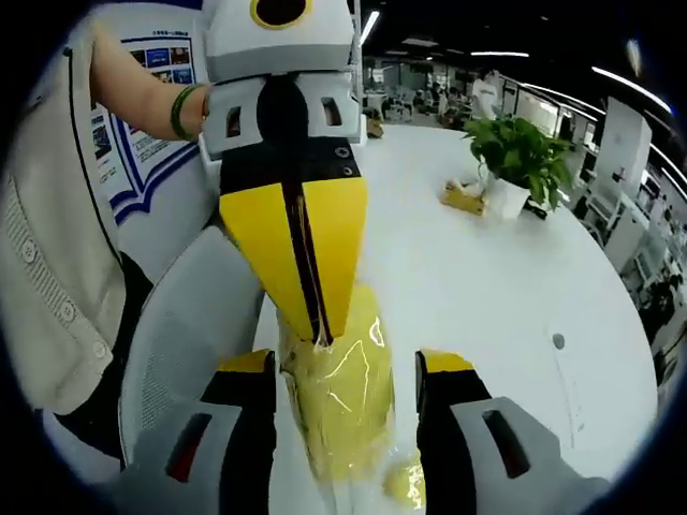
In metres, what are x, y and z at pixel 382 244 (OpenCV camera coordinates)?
(0.087, -0.023, 0.524)

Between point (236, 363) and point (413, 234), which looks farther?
point (413, 234)

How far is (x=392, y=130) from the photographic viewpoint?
1382 mm

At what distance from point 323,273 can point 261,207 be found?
32 millimetres

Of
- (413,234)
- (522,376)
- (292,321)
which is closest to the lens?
(292,321)

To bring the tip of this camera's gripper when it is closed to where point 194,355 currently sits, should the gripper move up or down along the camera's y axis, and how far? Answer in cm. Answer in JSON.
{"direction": "down", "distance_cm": 10.6}

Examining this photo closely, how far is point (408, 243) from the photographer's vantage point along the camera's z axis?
522mm

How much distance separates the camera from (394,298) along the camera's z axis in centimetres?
41.1

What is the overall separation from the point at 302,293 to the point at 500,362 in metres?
0.399

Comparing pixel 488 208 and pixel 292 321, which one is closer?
pixel 292 321

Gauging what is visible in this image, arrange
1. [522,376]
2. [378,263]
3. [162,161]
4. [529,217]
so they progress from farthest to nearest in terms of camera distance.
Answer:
[162,161], [529,217], [378,263], [522,376]

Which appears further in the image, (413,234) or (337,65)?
(413,234)

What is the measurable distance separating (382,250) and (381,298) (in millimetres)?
132

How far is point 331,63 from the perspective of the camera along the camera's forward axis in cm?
8.7

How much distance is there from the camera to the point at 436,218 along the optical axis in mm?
592

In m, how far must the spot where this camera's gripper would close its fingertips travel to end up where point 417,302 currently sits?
0.303

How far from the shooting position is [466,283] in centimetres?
42.4

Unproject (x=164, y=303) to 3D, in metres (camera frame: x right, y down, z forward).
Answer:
(-0.269, 0.074, 0.253)

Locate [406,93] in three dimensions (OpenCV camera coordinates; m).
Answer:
(1.551, -4.064, 4.558)

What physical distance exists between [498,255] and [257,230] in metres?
0.576

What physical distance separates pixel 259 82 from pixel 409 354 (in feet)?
1.242

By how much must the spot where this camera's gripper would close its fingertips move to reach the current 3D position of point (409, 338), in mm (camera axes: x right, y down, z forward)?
(96, 87, 222)

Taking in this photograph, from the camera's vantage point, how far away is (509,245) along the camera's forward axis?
0.500 metres

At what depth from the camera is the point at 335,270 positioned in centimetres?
7.7

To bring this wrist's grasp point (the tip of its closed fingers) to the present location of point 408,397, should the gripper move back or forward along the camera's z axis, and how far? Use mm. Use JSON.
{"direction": "forward", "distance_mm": 149}

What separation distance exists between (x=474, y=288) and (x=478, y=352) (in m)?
0.146

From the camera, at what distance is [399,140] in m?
1.186
